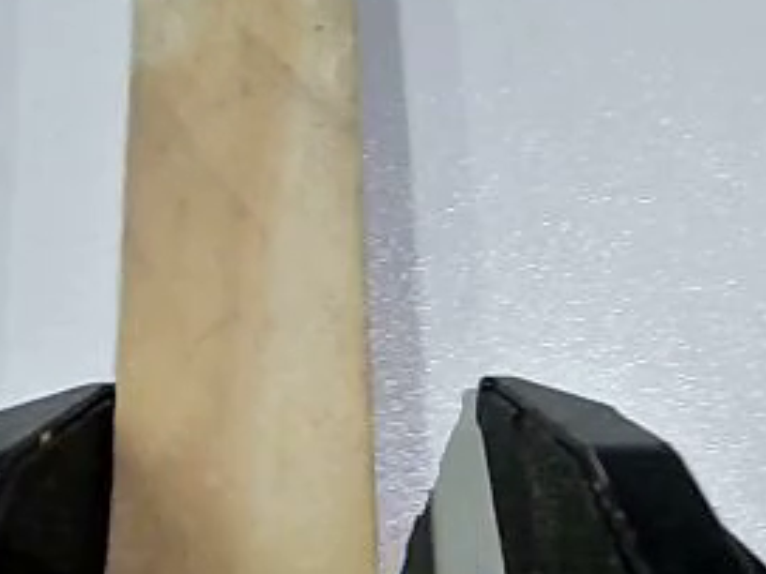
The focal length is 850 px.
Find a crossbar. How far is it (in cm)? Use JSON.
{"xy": [249, 147], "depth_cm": 10.2}
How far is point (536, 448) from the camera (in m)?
0.080
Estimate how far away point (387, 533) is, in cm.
10.4
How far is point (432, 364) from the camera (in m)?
0.111
